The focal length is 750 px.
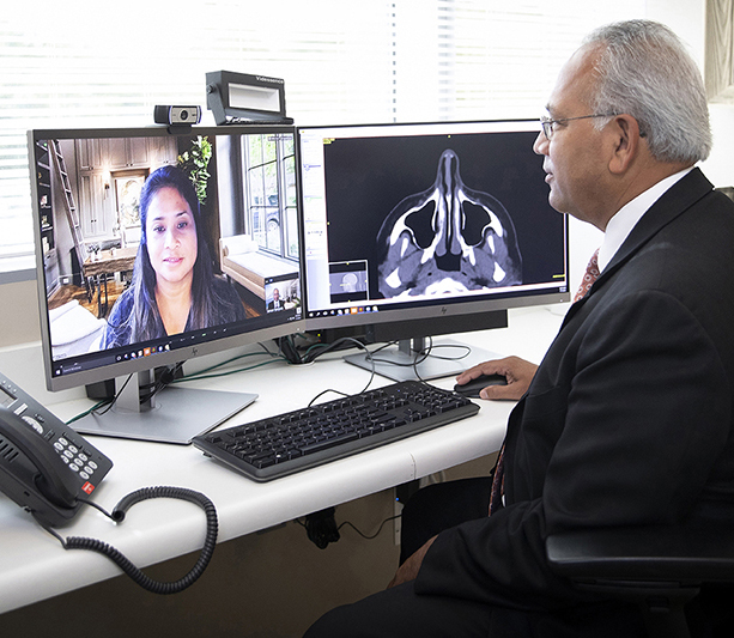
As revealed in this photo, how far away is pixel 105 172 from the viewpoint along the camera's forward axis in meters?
1.32

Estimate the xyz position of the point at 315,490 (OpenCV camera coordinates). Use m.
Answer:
(-0.08, 0.27, 1.20)

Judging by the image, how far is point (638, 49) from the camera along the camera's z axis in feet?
3.92

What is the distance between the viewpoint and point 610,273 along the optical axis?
1.16m

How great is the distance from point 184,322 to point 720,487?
0.97 metres

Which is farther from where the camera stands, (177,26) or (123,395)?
(177,26)

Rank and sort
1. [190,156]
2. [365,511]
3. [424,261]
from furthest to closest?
[365,511] > [424,261] > [190,156]

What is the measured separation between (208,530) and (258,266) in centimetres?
67

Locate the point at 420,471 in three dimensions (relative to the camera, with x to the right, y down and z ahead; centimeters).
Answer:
(10, 27, 132)

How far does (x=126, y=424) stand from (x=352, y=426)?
0.44 meters

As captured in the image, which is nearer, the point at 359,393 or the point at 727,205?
the point at 727,205

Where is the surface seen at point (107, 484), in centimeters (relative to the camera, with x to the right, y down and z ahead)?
(-42, 27, 120)

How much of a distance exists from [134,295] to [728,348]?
98 centimetres

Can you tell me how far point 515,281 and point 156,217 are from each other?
35.1 inches

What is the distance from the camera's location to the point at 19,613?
1603 mm

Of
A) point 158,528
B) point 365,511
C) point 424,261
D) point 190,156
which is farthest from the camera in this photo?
point 365,511

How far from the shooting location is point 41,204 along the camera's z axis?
3.99 ft

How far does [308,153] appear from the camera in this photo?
1.66 m

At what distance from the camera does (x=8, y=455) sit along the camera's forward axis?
1.03 meters

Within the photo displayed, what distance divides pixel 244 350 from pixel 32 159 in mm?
835

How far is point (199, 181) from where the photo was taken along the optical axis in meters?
1.46

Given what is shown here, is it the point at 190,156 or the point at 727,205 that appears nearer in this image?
the point at 727,205

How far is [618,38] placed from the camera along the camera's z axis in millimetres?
1219
